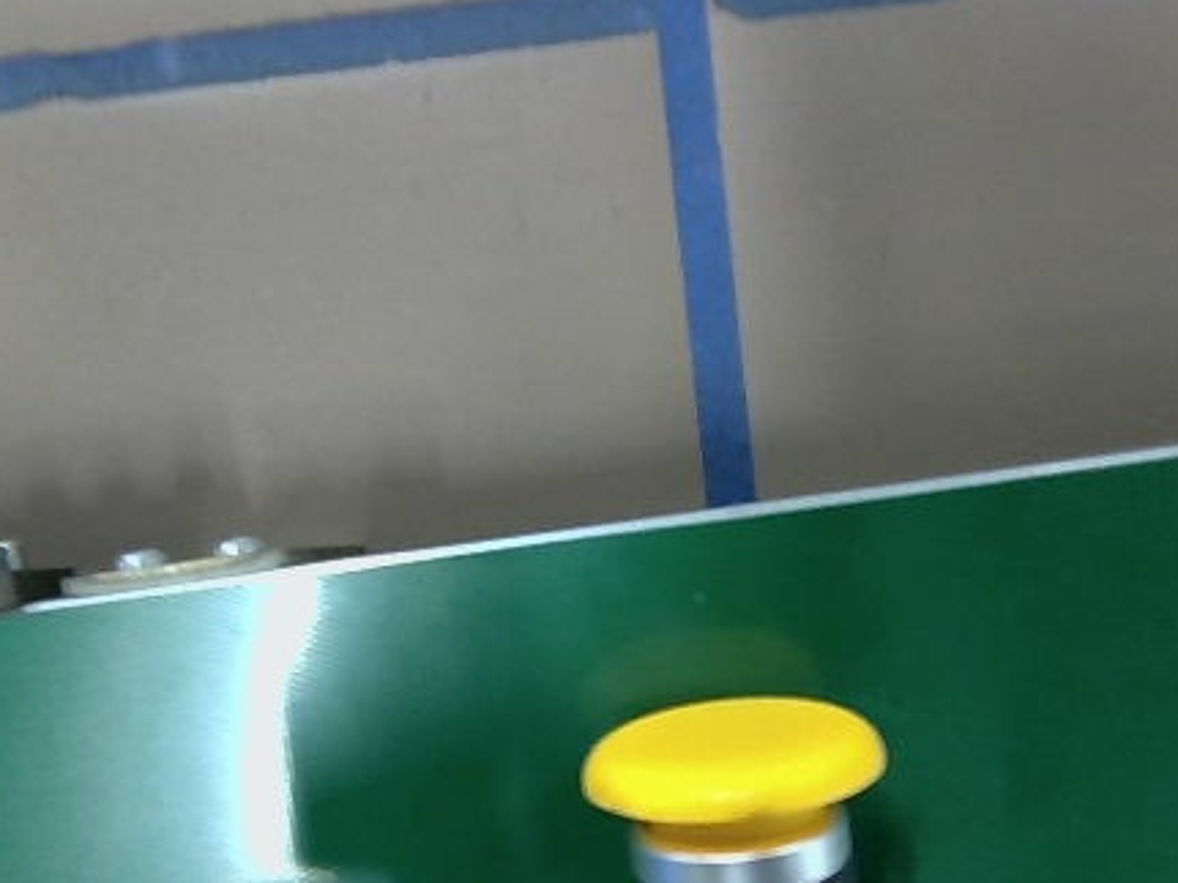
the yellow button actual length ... 0.043m
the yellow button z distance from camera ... 0.173m
